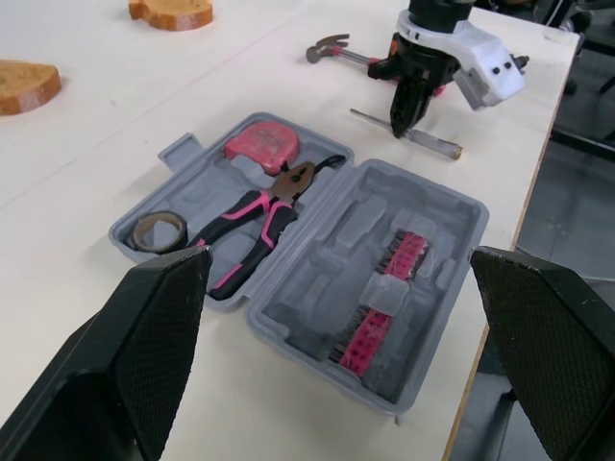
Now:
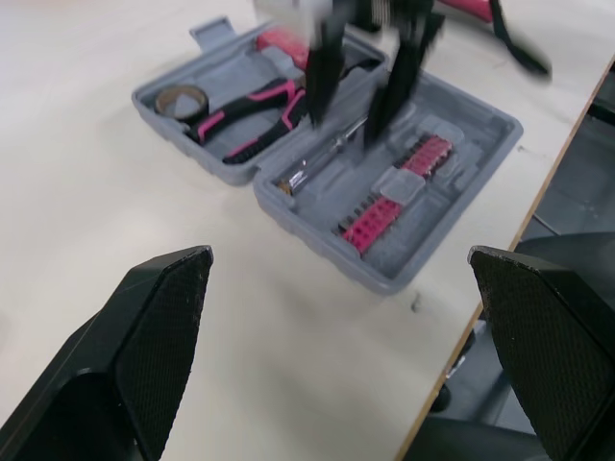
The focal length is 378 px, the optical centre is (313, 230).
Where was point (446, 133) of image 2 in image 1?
[420, 228]
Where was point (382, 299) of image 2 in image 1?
[388, 421]
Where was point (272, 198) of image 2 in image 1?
[266, 332]
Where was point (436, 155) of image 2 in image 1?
[415, 254]
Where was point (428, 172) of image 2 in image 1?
[409, 274]
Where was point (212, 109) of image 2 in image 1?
[191, 236]
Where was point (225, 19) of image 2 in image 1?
[191, 136]
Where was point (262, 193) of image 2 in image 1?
[256, 328]
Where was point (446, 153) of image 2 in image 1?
[423, 250]
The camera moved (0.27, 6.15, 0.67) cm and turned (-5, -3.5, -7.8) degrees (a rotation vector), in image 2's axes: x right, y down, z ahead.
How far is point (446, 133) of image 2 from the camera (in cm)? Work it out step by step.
Match in image 1: (420, 228)
Lens distortion: small
With the camera's turn undone = (420, 228) rotated by (5, 3.5, 7.8) degrees = (447, 211)
Parallax in y = 211 - 133 = 78 px
Pixels from centre = 211 - 230 = -19 px
Depth = (focal length · move down - pixels from centre · move ahead) / parallax = (378 · 6.15 - (-19) · 0.67) / 78 = (2324.7 - (-12.73)) / 78 = 2337.43 / 78 = 30.0 cm
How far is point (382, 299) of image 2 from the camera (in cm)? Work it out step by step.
Match in image 1: (388, 421)
Lens distortion: small
With the camera's turn undone = (388, 421) rotated by (5, 3.5, 7.8) degrees = (385, 393)
Parallax in y = 393 - 299 = 94 px
Pixels from centre = 393 - 230 = 163 px
Depth = (focal length · move down - pixels from centre · move ahead) / parallax = (378 · 6.15 - 163 · 0.67) / 94 = (2324.7 - 109.21) / 94 = 2215.49 / 94 = 23.6 cm
